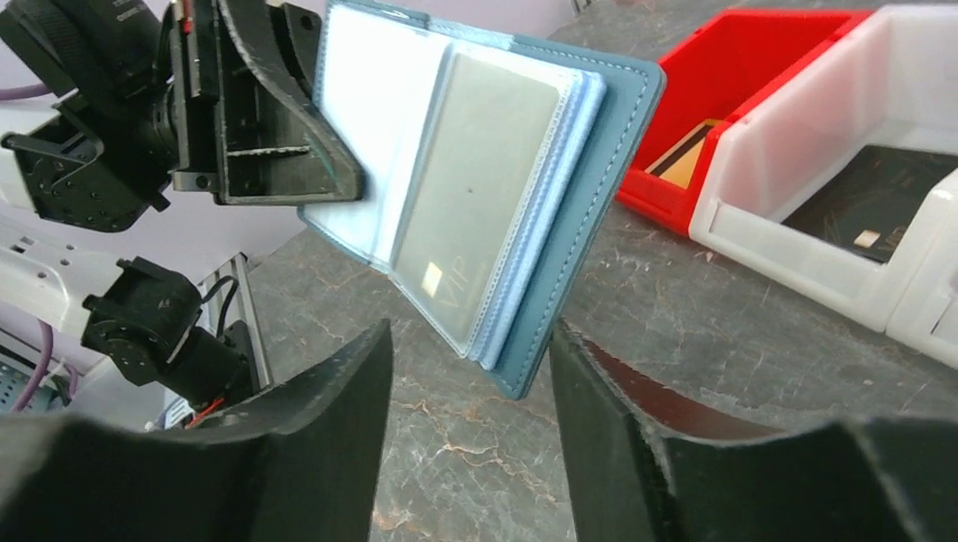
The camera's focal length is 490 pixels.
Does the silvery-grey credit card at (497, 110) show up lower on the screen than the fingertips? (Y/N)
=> N
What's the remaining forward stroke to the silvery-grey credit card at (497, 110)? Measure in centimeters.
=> around 4.6 cm
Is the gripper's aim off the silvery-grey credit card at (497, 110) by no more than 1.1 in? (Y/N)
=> N
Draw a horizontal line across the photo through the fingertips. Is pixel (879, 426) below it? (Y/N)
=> Y
